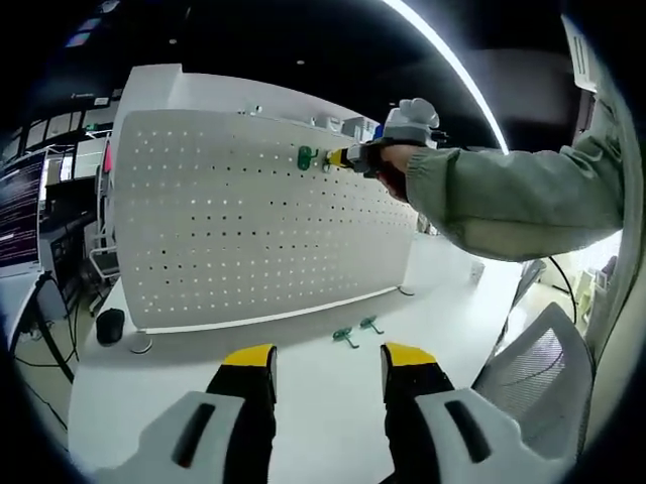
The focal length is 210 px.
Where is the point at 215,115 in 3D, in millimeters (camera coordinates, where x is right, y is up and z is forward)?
(-167, 197, 245)

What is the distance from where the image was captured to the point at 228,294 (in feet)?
1.118

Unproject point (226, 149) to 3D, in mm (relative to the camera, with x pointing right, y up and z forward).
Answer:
(-151, 146, 274)

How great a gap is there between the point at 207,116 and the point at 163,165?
9.8 centimetres

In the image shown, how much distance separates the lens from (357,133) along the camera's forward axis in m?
2.662

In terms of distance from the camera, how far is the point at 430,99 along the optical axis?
244.8cm

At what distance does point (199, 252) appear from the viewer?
0.294 m

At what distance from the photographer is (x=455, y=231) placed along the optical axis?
8.06 inches

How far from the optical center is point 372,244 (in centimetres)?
51.2

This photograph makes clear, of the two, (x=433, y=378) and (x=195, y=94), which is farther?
(x=195, y=94)

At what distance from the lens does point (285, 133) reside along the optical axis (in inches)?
12.46

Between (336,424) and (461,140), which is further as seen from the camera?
(461,140)

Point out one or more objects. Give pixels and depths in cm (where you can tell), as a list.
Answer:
- black cylinder [110, 325]
- grey mesh chair [535, 373]
- white table [333, 403]: 22.9 cm
- white pegboard [252, 222]: 33.4 cm
- green hook [306, 157]: 35.0 cm

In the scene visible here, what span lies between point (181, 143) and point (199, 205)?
3.96 inches

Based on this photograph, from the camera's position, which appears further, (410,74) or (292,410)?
(410,74)

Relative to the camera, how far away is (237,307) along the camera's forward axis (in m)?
0.357

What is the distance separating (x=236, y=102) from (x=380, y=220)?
276.8cm

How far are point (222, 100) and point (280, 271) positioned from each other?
281.3 centimetres
